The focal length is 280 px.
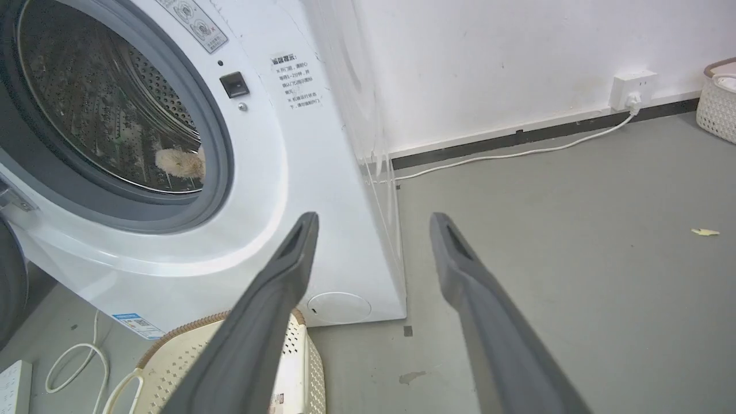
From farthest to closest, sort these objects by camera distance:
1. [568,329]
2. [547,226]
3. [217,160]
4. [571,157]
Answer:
[571,157], [547,226], [568,329], [217,160]

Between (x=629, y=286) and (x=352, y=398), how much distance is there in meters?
0.53

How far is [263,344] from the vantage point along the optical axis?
0.205ft

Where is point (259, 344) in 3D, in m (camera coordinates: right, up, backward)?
(-0.023, -0.031, -0.062)

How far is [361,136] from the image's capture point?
0.37 m

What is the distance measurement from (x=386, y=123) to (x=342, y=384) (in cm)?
67.4

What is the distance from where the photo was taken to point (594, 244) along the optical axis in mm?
559

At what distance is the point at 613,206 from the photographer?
0.61 metres

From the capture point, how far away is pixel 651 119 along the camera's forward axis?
790 millimetres

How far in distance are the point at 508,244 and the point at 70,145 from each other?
0.83 metres

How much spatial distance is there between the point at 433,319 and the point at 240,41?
528 mm

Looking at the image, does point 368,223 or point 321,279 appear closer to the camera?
point 368,223

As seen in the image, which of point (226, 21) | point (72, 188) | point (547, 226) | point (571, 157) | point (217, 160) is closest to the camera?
point (226, 21)

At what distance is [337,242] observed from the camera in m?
0.39

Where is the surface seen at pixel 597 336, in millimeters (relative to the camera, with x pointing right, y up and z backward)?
(382, -218, -441)

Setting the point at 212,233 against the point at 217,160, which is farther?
the point at 212,233

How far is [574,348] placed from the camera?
0.44 metres

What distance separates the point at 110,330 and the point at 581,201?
125.2 centimetres

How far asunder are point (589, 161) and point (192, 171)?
93.1 cm

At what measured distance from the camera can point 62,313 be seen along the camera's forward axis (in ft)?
2.77

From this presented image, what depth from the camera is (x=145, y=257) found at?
458mm

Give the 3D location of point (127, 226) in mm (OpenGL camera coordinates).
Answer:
(-358, -35, -414)

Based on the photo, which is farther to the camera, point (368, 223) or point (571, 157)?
point (571, 157)
